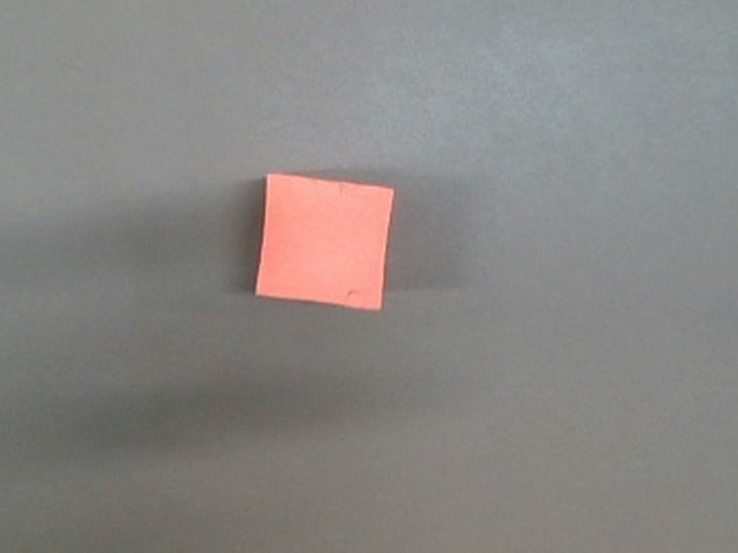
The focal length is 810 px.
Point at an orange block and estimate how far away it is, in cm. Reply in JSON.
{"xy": [324, 226], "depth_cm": 40.3}
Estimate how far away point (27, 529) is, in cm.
48.7
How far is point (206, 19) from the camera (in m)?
0.428
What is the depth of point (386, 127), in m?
0.440
